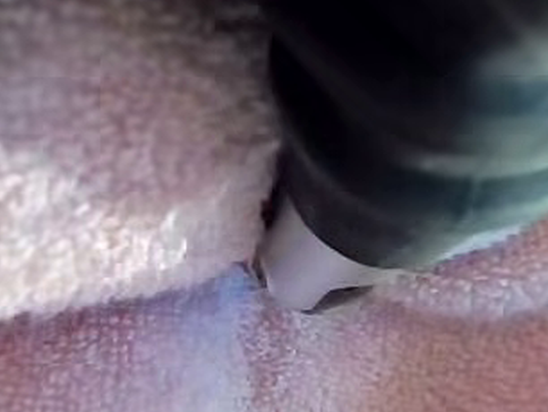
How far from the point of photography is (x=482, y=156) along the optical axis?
0.286 ft

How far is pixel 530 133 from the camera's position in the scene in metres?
0.084

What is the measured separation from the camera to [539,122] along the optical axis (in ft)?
0.270

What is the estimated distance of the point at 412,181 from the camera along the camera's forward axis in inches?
3.60

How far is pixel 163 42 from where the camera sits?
0.324ft

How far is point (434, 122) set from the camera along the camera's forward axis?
83mm

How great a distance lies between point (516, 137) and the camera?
0.276ft
